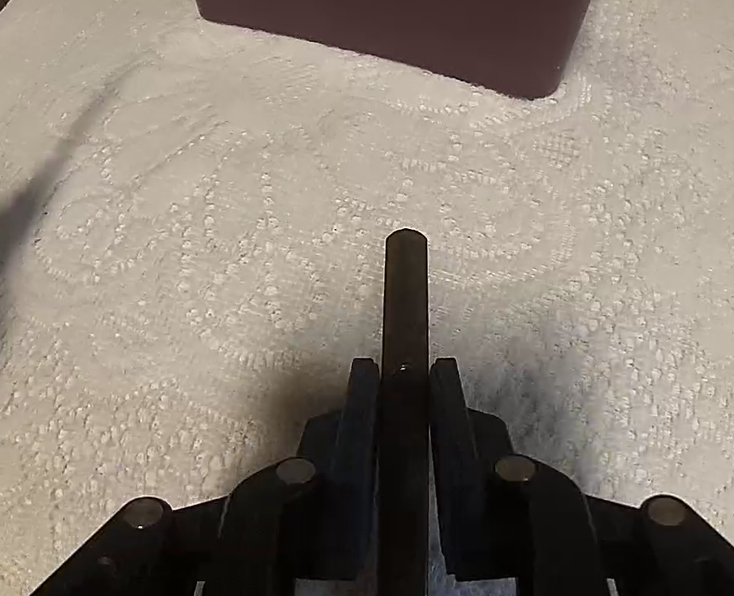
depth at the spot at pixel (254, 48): 19.6 centimeters
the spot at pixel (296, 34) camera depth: 19.5 centimeters
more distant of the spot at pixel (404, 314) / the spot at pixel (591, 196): the spot at pixel (591, 196)
